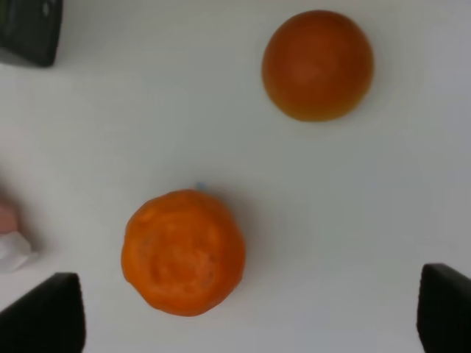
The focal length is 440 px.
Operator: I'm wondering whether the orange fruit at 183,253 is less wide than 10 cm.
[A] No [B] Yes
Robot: B
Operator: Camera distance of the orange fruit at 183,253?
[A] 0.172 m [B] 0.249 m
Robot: B
